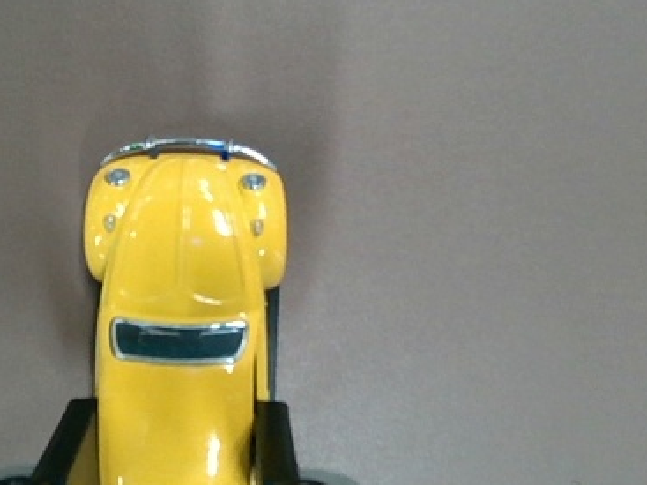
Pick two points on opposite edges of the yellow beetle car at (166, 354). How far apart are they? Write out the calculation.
Actual span ~ 4.0 cm
Edges: (96, 354), (274, 354)
Apparent span = 274 - 96 = 178 px
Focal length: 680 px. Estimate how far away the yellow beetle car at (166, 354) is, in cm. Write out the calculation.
Distance from the camera = focal length * actual span / apparent span = 680 * 4.0 / 178 = 15.3 cm
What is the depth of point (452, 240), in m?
0.176
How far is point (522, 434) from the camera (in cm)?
18.6
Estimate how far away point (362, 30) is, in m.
0.166
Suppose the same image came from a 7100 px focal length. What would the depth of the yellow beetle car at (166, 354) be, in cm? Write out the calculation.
Distance from the camera = focal length * actual span / apparent span = 7100 * 4.0 / 178 = 159.6 cm
